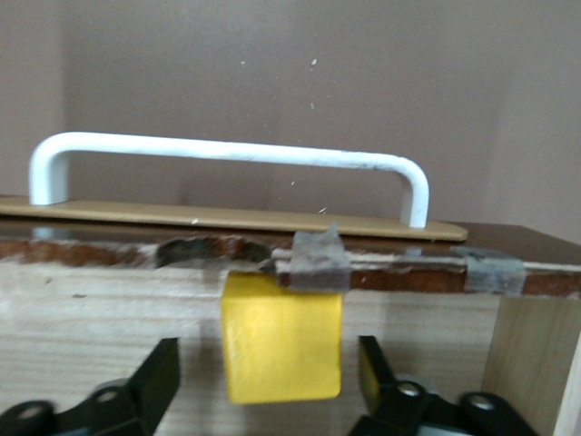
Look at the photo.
Can you see a handle?

yes

What's the left-right separation from the fingertips to the yellow block near (281, 338)? (Use 'skip' if it's out of view.)

Best guess: 0.006 m to the right.

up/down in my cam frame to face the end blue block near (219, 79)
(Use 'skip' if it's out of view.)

skip

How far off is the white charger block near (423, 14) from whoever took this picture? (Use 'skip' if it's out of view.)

skip

